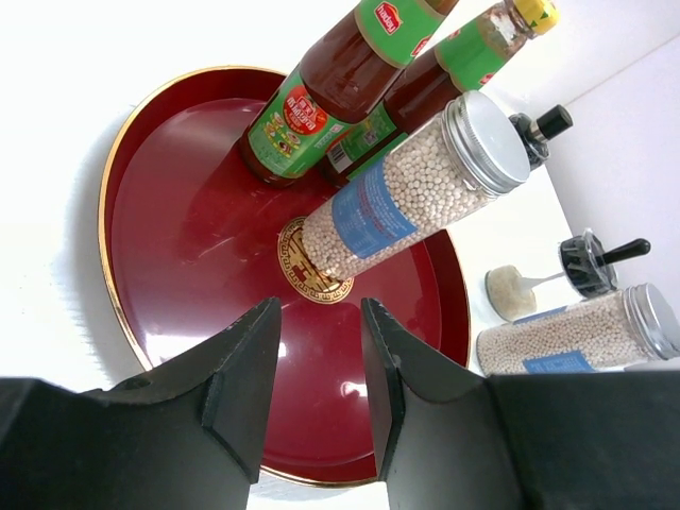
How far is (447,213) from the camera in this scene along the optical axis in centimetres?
23.0

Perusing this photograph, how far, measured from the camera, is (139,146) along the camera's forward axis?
9.93 inches

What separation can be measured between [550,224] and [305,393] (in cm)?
56.0

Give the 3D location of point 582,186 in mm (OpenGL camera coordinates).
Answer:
(468, 139, -767)

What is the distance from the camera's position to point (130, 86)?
0.880ft

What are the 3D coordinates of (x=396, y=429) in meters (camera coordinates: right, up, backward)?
(0.011, -0.029, -0.070)

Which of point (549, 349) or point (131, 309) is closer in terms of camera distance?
point (131, 309)

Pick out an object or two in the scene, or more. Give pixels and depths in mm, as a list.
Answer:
- shaker (415, 191): 228 mm

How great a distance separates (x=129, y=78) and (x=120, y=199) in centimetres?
9.4

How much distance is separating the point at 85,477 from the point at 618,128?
90.9cm

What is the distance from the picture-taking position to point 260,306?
0.132m

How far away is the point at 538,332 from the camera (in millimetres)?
364

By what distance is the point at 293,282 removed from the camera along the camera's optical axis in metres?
0.289

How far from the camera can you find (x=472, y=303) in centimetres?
42.7

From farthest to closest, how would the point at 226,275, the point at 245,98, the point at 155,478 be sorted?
the point at 245,98 → the point at 226,275 → the point at 155,478

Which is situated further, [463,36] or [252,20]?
[252,20]

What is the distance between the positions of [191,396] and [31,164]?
0.215 metres

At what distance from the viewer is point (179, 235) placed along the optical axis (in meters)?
0.249
